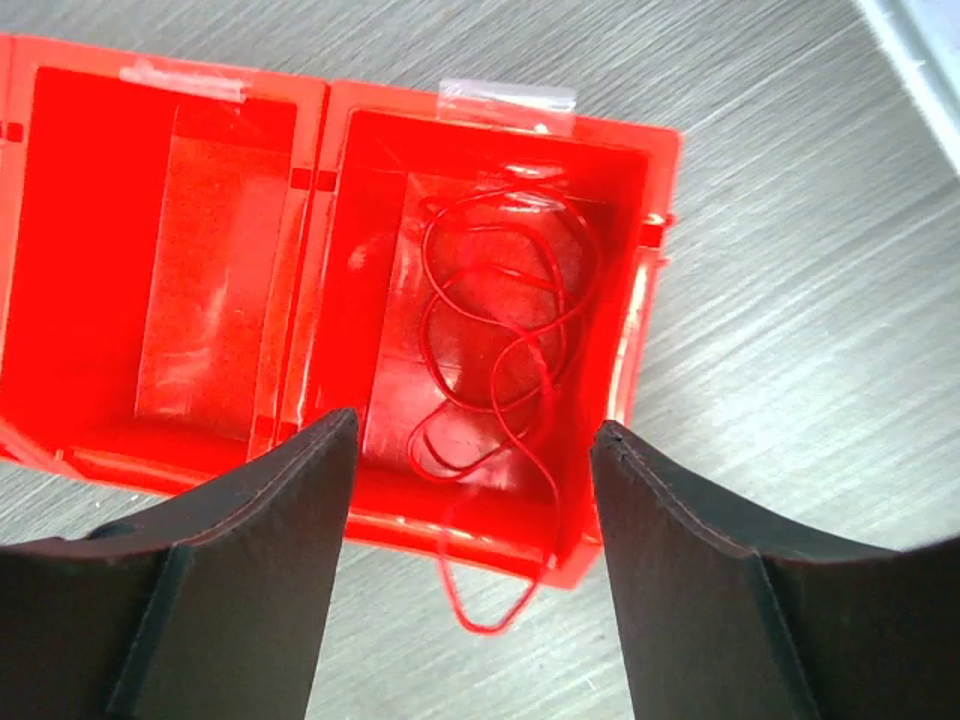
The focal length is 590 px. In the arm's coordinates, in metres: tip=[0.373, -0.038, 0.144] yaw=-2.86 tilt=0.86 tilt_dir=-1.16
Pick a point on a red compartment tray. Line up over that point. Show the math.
Red compartment tray: at (215, 285)
Going straight down, the gripper lands at: (514, 390)
Gap right in the picture ~ -0.146 m
Gap up in the picture ~ 0.049 m
Picture right, in the arm's axes = (cos(yaw), sin(yaw)) = (cos(-2.86), sin(-2.86)) = (-0.961, -0.278)
Picture up, in the arm's axes = (-sin(yaw), cos(yaw)) = (0.278, -0.961)
Move = gap right * picture right + gap up * picture up = -0.146 * (-0.961, -0.278) + 0.049 * (0.278, -0.961) = (0.154, -0.007) m
New position = tip + move = (0.373, -0.038) + (0.154, -0.007) = (0.527, -0.045) m
Length of the move = sqrt(0.154**2 + (-0.007)**2) = 0.154 m
Lined up to begin with (within 0.02 m)? 0.154 >= 0.02, so no
